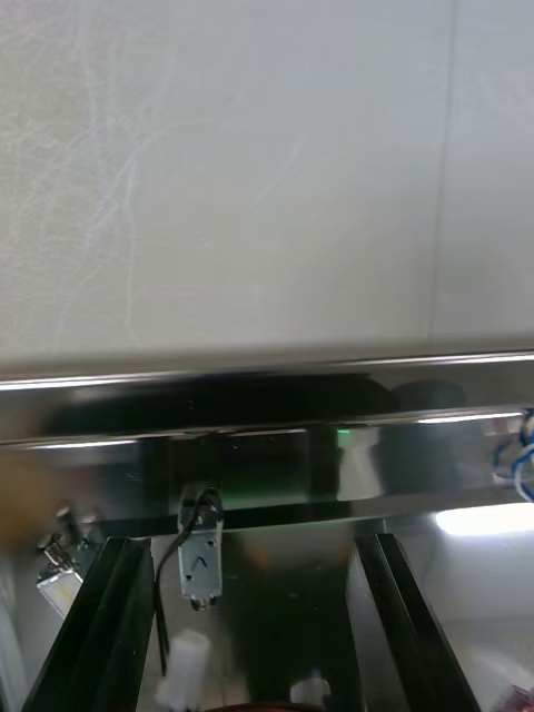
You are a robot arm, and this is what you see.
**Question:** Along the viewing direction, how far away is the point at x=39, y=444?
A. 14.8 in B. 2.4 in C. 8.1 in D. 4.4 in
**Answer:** D. 4.4 in

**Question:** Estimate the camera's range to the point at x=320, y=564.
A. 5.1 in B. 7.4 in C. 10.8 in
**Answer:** A. 5.1 in

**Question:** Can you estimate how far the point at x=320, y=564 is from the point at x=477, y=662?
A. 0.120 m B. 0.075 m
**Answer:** B. 0.075 m

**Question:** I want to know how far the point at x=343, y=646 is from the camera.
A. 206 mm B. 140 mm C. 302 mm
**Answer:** B. 140 mm

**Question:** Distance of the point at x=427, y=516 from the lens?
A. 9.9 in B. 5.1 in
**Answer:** B. 5.1 in

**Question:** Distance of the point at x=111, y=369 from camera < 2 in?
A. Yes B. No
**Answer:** B. No

